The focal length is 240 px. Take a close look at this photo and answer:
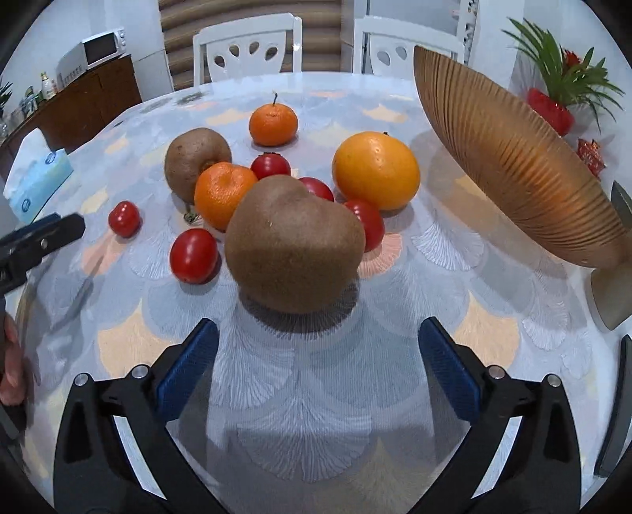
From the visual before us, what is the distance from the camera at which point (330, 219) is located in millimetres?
90

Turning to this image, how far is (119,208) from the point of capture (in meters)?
0.134

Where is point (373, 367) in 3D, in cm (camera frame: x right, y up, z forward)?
(2.5, -5.1, 9.9)

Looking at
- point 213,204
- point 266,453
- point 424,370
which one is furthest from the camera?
point 213,204

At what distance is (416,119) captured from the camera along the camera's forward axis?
9.84 inches

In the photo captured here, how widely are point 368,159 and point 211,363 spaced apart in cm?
12.9

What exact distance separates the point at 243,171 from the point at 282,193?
0.057m

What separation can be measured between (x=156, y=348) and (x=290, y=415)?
3.01 inches

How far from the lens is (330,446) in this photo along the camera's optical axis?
0.078 m

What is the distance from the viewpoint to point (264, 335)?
4.28 inches

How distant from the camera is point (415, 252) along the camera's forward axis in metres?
0.137

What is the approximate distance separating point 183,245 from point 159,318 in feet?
0.143

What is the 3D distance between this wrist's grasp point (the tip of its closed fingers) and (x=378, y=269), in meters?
0.043

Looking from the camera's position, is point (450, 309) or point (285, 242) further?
point (450, 309)

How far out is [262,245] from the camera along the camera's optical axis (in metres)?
0.087

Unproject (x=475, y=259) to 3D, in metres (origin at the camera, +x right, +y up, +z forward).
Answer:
(0.102, -0.004, 0.132)

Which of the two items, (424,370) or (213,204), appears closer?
(424,370)

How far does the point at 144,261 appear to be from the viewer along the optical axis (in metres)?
0.132

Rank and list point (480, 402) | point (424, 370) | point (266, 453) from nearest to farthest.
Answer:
1. point (480, 402)
2. point (266, 453)
3. point (424, 370)

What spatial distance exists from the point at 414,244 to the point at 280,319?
0.090m

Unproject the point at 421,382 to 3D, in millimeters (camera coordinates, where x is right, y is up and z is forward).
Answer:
(48, -59, 92)

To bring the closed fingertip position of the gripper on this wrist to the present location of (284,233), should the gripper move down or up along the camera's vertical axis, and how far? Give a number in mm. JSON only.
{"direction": "up", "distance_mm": 44}

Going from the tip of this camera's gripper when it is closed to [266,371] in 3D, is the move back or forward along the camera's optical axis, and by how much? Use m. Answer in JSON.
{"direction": "back", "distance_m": 0.031}

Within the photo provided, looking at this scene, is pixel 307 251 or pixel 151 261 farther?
pixel 151 261

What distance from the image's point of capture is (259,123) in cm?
18.7

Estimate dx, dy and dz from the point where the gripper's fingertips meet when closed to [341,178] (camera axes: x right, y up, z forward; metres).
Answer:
(0.013, 0.078, 0.002)
